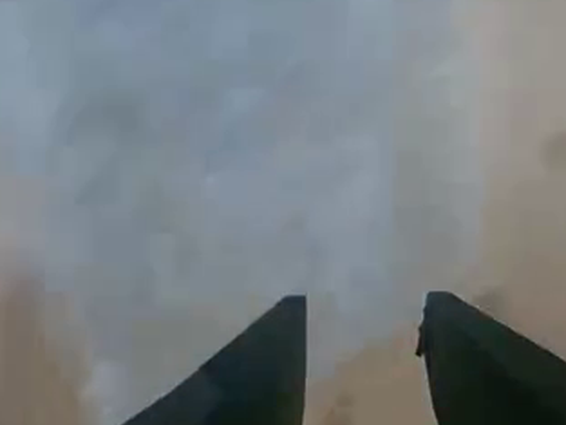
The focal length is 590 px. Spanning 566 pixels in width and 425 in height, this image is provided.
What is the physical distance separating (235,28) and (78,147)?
71 millimetres

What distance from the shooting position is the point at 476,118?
232mm

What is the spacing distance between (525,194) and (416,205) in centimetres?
4.7

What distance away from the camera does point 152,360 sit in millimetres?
203

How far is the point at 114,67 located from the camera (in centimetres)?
20.9

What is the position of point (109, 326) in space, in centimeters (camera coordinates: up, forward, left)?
(-3.9, 20.1, 5.9)

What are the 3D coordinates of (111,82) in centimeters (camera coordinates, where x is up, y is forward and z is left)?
(4.5, 20.8, 6.0)

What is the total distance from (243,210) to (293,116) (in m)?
0.040

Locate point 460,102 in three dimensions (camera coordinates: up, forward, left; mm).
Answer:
(44, 231, -71)

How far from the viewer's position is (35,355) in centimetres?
19.6

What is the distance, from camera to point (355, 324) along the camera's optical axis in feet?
0.712

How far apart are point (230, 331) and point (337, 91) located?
9.7 cm

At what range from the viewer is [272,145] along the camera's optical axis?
21.6 cm

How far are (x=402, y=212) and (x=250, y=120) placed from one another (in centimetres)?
6.7

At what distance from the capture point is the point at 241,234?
0.695ft

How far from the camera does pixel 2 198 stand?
0.199 meters

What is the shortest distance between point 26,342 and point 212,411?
0.510 feet

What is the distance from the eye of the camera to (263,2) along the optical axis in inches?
8.65
